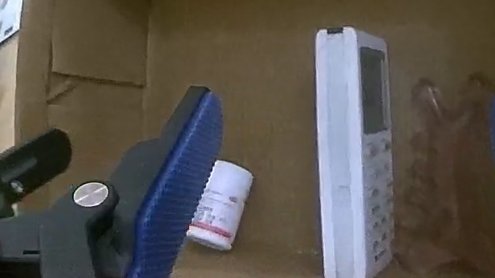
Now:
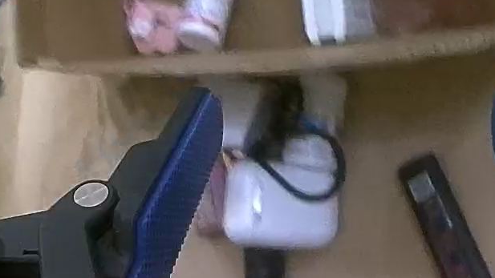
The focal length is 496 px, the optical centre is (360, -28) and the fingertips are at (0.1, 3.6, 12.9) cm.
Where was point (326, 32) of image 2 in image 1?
out of view
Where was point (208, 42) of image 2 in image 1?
[217, 246]
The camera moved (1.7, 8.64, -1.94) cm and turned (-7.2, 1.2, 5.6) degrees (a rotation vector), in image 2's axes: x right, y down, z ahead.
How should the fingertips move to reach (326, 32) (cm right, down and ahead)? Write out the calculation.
In image 1: out of view, so can't triangulate
Estimated depth ≈ 22.6 cm
Right of the camera = (x − centre x) × depth ÷ focal length = (326 − 360) × 22.6 ÷ 496 = -1.5 cm
Down from the camera = (y − centre y) × depth ÷ focal length = (32 − (-28)) × 22.6 ÷ 496 = 2.7 cm
From the fingertips = (right, down, depth) − fingertips = (-1.5, 2.7, 22.6) − (0.1, 3.6, 12.9) = (-1.6, -0.9, 9.7) cm
Between the fingers? no
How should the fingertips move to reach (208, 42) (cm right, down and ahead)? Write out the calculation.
In image 1: (217, 246)
Lens distortion: too large to triangulate
Estimated depth ≈ 26.7 cm
Right of the camera ≈ -8.5 cm
Down from the camera ≈ 3.9 cm
From the fingertips = (right, down, depth) − fingertips = (-8.5, 3.9, 26.7) − (0.1, 3.6, 12.9) = (-8.6, 0.3, 13.8) cm
Between the fingers? no
